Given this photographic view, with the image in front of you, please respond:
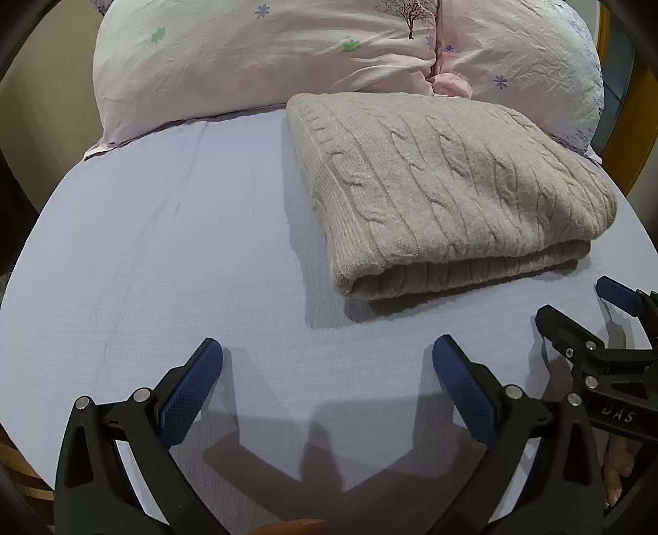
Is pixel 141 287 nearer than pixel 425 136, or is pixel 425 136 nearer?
pixel 425 136

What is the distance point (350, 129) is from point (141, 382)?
0.635ft

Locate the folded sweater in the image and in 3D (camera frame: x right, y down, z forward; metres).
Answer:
(452, 194), at (0.065, -0.039, 0.115)

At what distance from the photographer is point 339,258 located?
0.11 m

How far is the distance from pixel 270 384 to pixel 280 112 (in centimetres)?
28.2

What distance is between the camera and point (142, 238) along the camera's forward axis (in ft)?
0.55

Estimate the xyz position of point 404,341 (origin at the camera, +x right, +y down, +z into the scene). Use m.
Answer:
(0.042, 0.039, 0.129)

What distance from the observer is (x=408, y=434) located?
101mm

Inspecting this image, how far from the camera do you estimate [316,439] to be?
10.1cm

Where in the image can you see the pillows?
(267, 54)

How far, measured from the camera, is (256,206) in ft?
0.59

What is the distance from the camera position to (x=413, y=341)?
128 mm

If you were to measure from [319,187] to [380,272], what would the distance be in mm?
53

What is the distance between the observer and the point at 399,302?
0.14 metres

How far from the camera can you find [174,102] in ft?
0.74

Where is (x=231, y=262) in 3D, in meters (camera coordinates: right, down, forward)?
(-0.062, -0.004, 0.156)

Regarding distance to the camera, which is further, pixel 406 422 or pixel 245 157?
pixel 245 157

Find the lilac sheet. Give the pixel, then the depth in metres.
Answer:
[165,255], 0.159 metres

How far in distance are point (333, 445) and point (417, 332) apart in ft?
0.24

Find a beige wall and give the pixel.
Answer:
(49, 91)
